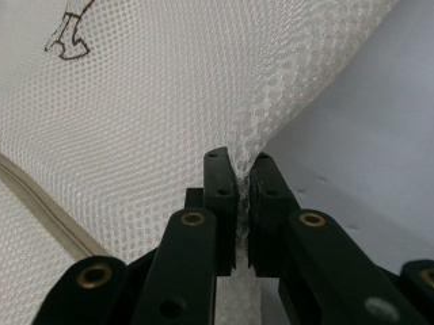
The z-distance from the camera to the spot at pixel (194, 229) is 68 mm.
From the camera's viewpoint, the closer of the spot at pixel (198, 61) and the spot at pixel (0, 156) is the spot at pixel (198, 61).
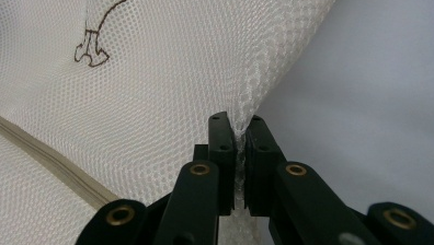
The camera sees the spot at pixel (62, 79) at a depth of 204 mm.
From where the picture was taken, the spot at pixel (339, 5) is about 157 mm away.
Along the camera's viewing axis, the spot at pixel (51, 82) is 208 mm out.
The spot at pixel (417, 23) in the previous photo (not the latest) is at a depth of 136 mm.
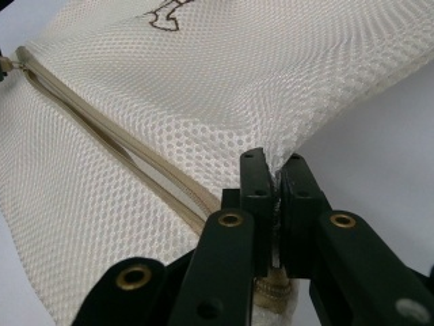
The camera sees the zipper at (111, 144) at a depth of 173 mm.
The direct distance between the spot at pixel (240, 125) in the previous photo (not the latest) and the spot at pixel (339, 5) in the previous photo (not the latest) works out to 121 mm.
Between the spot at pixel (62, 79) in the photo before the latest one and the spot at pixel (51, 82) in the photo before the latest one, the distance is 13 mm.
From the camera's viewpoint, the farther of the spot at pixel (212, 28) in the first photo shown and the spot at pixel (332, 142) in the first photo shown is the spot at pixel (212, 28) in the first photo shown.
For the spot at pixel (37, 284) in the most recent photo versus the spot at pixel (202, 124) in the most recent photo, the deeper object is the spot at pixel (37, 284) in the most recent photo.
